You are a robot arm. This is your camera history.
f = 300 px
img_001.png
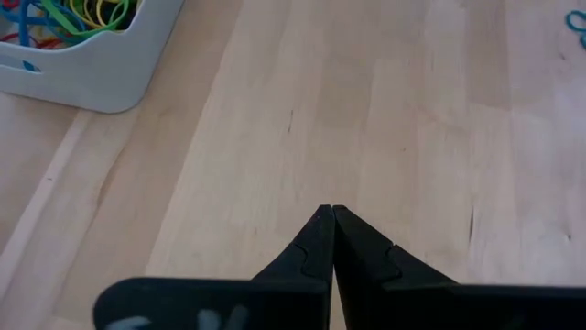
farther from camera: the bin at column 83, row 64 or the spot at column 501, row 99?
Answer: The spot at column 501, row 99, it's more distant.
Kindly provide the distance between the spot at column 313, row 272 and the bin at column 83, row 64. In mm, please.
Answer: The distance is about 197 millimeters.
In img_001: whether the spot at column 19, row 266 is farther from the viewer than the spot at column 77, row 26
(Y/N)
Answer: N
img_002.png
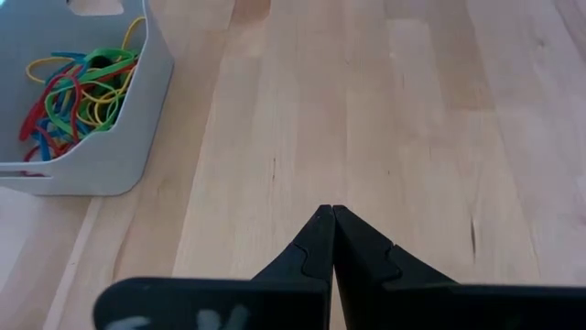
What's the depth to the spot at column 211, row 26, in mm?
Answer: Estimated at 364 millimeters.
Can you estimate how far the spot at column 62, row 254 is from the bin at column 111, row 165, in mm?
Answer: It comes to 92 millimeters.
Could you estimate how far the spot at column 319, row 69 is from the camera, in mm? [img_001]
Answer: About 276 millimeters from the camera.
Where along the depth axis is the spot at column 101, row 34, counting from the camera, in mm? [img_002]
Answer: Roughly 327 millimeters from the viewpoint.
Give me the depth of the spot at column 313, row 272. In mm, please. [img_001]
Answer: The depth is 60 millimeters.
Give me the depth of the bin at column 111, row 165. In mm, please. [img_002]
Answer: The camera is 239 millimeters from the bin at column 111, row 165.
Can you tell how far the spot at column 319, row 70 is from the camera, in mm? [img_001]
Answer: Looks like 276 millimeters.
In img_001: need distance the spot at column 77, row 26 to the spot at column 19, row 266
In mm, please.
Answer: About 178 millimeters, straight-line.
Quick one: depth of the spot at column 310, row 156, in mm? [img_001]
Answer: Depth: 245 millimeters.
